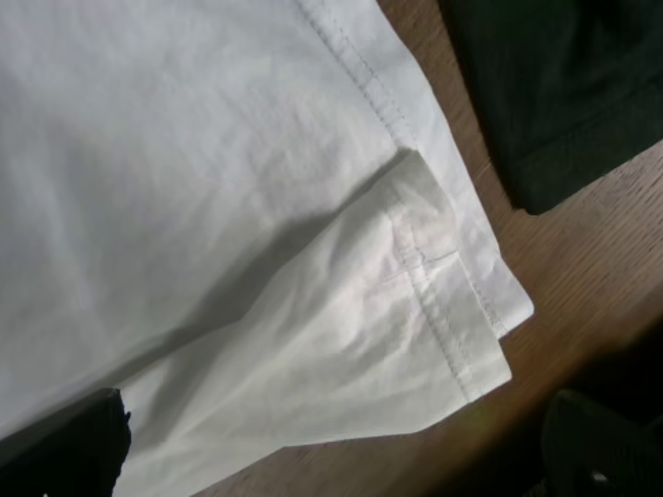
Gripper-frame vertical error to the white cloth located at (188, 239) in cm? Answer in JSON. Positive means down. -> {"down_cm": -0.5}
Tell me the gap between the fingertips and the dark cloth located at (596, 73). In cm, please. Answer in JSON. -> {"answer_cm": 13.7}
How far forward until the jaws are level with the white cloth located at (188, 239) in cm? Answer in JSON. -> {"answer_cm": 7.9}
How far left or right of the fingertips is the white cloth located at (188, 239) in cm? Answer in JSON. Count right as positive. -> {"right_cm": -5.4}
